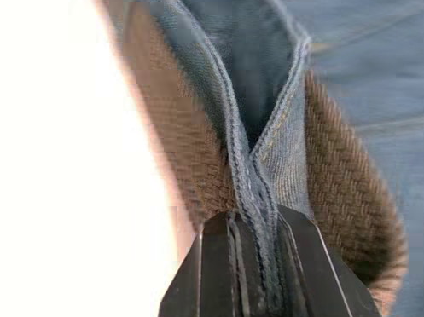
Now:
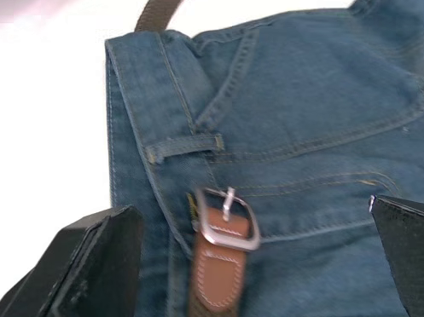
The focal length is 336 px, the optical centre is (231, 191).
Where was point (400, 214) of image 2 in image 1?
on the gripper
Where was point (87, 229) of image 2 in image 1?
on the gripper
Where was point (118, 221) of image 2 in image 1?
on the gripper
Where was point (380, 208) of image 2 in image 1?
on the gripper
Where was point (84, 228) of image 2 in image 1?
on the gripper
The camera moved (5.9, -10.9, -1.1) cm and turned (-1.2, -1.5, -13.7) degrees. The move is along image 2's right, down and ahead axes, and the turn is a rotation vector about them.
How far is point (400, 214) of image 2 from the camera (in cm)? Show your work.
Match in image 1: it moves with the camera, so can't triangulate
Depth by eye ~ 8.4 cm
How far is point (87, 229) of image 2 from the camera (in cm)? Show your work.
Match in image 1: it moves with the camera, so can't triangulate
Depth by eye ~ 7.2 cm
